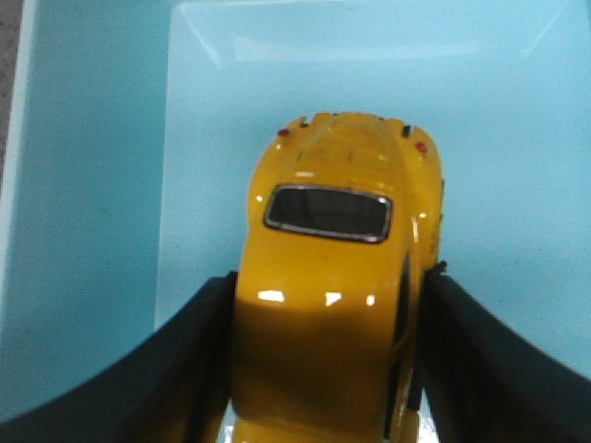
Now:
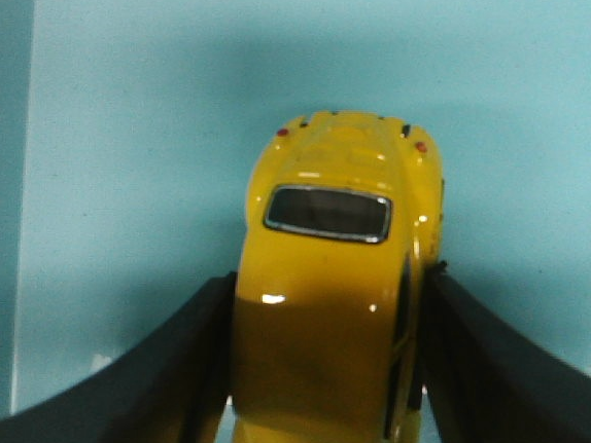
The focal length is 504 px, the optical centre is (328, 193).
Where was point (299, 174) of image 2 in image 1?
moved
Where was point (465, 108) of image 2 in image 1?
hidden
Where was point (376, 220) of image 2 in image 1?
moved
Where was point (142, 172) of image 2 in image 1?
[222, 240]
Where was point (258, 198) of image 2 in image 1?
moved
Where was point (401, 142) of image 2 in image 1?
moved
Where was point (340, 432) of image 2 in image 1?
moved
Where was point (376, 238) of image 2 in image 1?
moved
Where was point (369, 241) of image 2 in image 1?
moved
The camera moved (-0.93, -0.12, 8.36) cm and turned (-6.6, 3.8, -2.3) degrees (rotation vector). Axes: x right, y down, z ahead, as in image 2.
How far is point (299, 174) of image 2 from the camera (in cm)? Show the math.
Same point in image 1: it moved, so can't triangulate
Depth by eye ≈ 11.4 cm
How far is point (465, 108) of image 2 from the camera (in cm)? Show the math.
Same point in image 1: hidden, so can't triangulate
Depth by eye ≈ 17.0 cm
